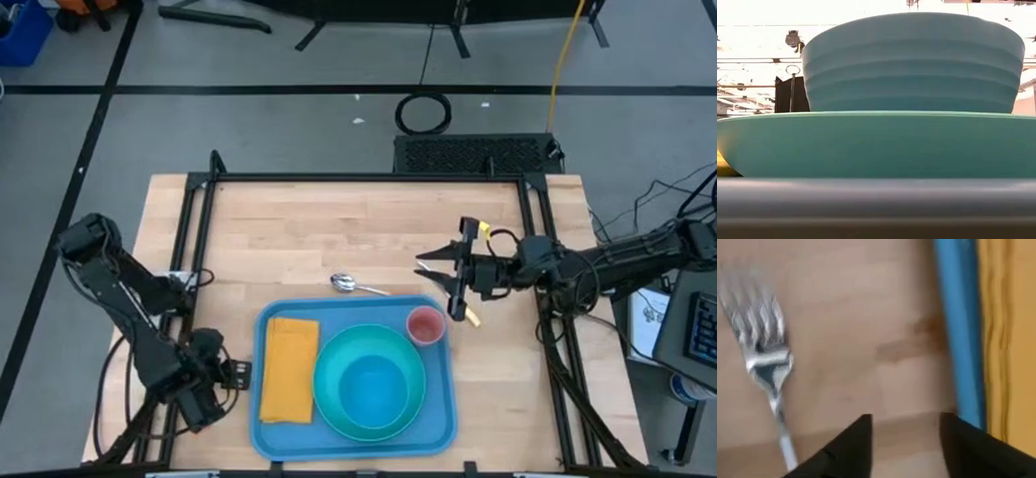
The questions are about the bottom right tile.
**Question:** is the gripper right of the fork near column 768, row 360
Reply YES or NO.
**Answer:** YES.

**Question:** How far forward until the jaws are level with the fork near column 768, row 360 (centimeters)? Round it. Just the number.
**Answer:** 4

